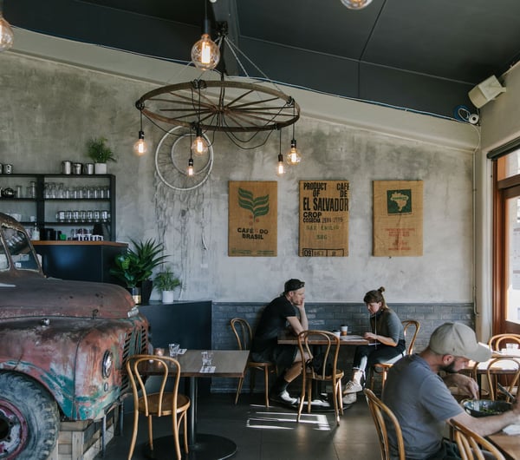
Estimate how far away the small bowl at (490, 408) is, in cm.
285.2
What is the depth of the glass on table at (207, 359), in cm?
467.2
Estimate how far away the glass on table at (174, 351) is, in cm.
482.8
